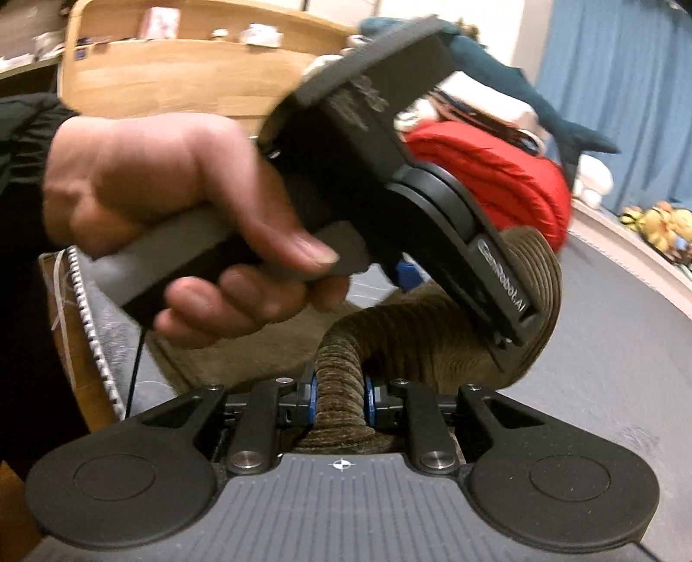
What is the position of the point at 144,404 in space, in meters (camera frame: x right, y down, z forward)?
(-0.204, 0.118, 0.274)

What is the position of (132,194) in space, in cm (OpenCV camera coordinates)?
(-8.7, -4.0, 11.0)

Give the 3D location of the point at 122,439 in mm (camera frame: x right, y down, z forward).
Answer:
(-50, 34, 55)

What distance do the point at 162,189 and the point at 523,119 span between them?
1.07m

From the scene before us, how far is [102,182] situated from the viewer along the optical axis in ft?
0.34

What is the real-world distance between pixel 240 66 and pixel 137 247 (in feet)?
4.09

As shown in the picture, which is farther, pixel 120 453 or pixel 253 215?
pixel 253 215

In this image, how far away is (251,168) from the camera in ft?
0.37

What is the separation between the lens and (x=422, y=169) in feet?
0.38

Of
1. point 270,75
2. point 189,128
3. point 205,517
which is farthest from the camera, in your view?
point 270,75

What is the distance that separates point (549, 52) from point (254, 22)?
1.74 m

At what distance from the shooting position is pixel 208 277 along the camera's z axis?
131 mm

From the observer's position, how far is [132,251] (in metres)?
0.12

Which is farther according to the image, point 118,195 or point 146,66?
point 146,66

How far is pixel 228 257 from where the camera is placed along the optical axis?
13.0 centimetres

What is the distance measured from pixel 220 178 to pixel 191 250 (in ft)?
0.11

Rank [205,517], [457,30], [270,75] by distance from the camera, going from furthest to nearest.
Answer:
1. [270,75]
2. [457,30]
3. [205,517]

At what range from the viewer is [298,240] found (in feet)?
0.39

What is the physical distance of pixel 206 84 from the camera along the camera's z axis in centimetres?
93.9

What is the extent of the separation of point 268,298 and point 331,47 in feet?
5.11

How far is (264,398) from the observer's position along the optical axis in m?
0.09

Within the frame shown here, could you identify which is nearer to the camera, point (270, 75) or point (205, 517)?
point (205, 517)

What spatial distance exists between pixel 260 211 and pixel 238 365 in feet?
0.87
